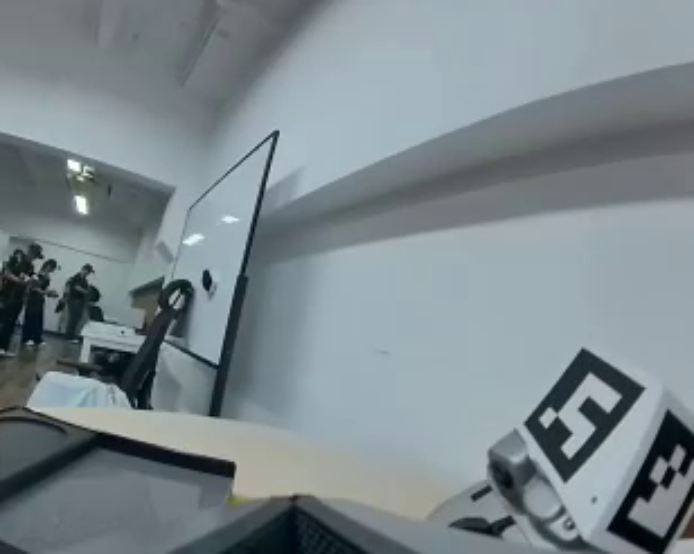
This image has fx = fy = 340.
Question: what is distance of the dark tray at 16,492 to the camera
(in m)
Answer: 0.13 metres

